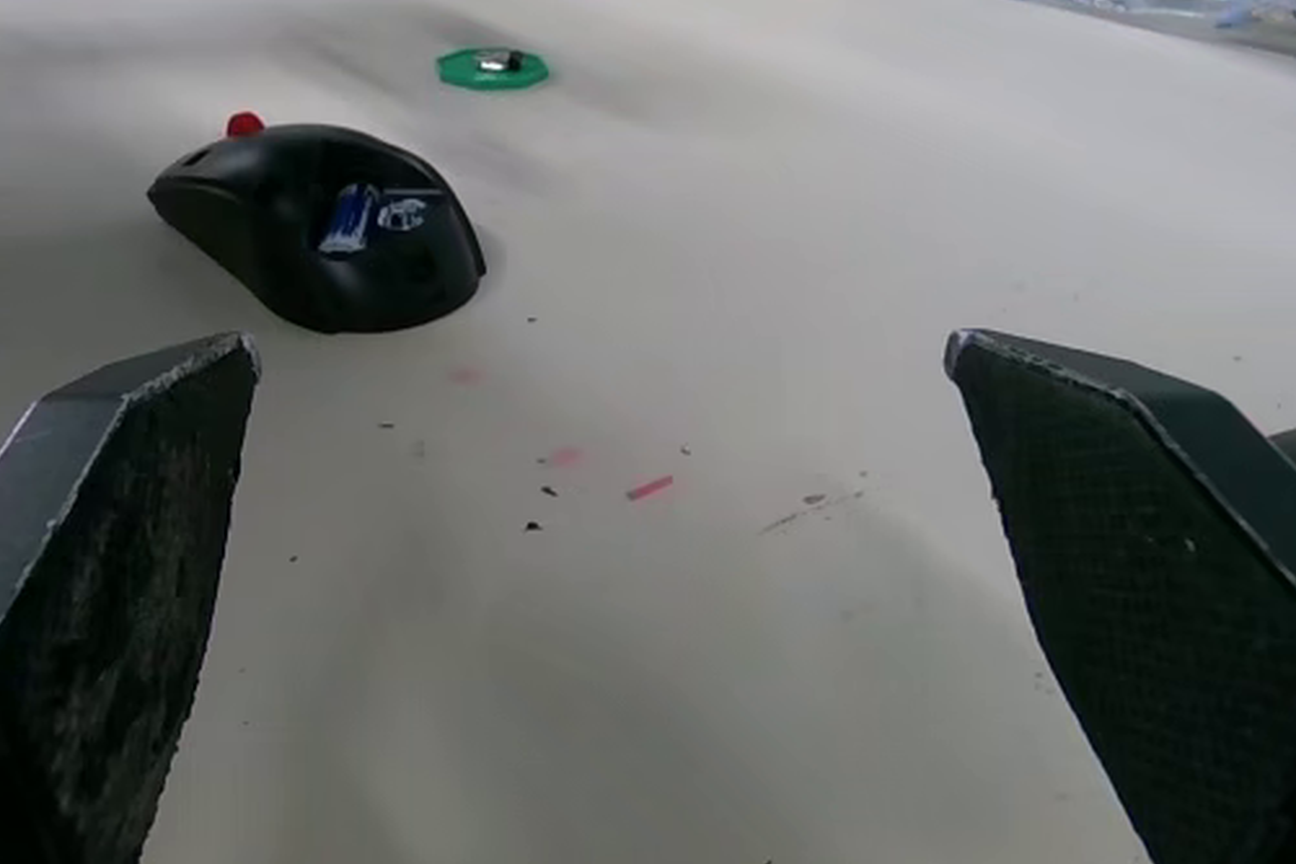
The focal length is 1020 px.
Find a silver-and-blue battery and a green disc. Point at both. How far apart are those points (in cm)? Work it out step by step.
Silver-and-blue battery: at (360, 203), depth ≈ 26.1 cm
Green disc: at (474, 68), depth ≈ 43.9 cm
Gap across the image ≈ 7.9 cm
Depth gap = 43.9 − 26.1 = 17.8 cm
Straight-line distance = √(gap across the image² + depth gap²) = √(7.9² + 17.8²) = 19.5 cm
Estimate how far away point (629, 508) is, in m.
0.196
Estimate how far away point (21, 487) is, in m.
0.065
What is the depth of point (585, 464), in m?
0.208
